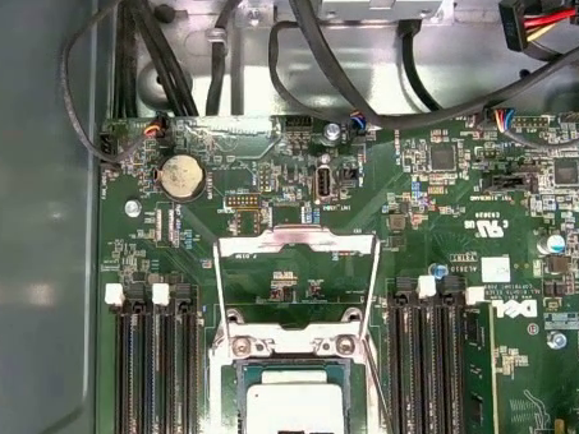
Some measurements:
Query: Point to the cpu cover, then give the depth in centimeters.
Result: x=295, y=236, 23 cm
